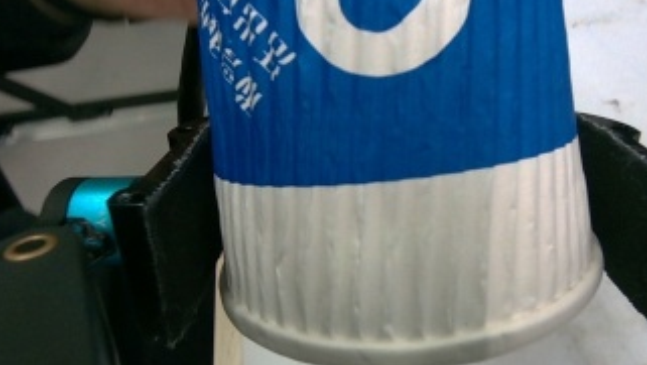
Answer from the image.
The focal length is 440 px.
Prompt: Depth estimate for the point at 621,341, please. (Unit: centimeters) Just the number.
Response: 17.8

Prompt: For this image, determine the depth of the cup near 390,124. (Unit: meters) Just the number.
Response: 0.065

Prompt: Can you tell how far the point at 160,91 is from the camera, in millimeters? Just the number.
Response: 1635

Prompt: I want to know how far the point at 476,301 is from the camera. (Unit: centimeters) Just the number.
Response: 6.8

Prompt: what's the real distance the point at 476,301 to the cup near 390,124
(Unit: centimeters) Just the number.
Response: 3.1

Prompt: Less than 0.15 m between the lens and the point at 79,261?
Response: yep

